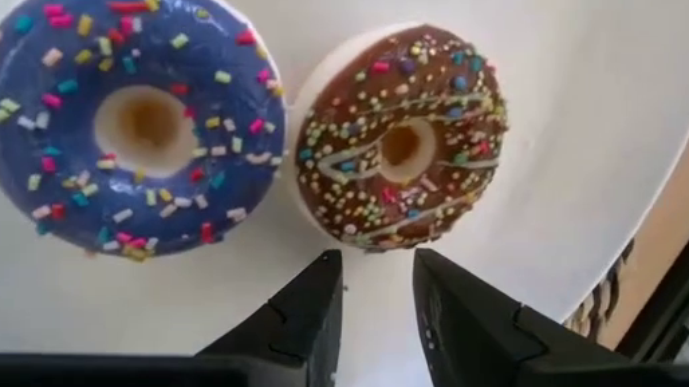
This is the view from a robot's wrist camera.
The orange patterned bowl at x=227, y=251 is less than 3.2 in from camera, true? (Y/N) I can't see the orange patterned bowl here.
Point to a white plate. x=589, y=106
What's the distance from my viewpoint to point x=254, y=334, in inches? I'd estimate 2.4 in.
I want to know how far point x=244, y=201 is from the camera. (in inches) Roughly 3.2 in from the viewpoint.
